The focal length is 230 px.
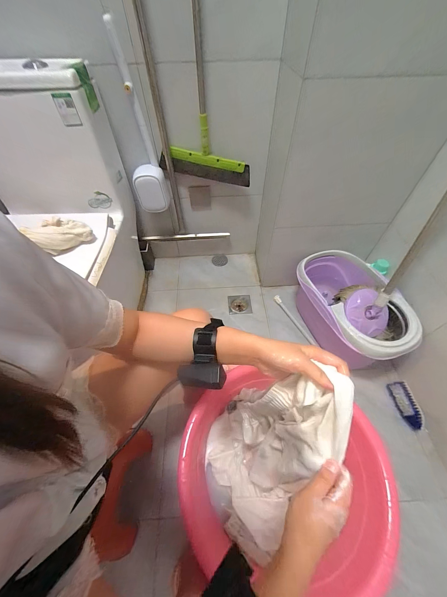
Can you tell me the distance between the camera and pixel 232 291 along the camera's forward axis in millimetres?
1037

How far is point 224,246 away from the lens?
1.09 metres

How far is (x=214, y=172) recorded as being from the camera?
0.82 m

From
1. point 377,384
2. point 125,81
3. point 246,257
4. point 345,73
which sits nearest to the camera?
point 345,73

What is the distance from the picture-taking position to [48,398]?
0.22 meters

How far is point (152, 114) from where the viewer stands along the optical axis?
656 millimetres

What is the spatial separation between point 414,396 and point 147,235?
113.8 centimetres

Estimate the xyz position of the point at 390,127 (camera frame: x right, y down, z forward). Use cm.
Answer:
(46.0, -47.0, 62.7)

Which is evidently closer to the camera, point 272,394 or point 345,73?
point 272,394

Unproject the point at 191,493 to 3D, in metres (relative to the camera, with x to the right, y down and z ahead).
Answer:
(-0.082, 0.506, 0.593)

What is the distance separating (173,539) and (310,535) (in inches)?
20.72

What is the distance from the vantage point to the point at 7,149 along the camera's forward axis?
62.6 centimetres

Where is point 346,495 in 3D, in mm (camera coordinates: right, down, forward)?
(148, 237, 274)

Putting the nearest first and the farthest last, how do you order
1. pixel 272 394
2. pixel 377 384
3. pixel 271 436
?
1. pixel 272 394
2. pixel 271 436
3. pixel 377 384

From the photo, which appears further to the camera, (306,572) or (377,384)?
(377,384)

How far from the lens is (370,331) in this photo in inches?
27.67

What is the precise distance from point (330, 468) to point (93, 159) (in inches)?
34.43

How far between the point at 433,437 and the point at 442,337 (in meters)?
0.29

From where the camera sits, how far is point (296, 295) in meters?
1.01

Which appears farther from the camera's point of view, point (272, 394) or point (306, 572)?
point (272, 394)

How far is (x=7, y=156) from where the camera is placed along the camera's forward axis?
0.65 meters

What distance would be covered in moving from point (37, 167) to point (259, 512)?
1120 mm

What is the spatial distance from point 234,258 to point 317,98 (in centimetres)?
68.9
